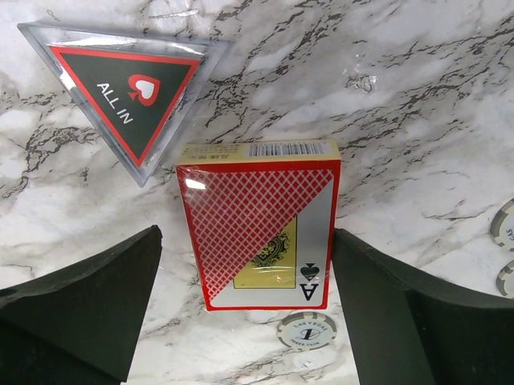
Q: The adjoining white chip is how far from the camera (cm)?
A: The camera is 21.0 cm from the adjoining white chip.
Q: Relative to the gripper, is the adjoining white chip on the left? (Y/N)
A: N
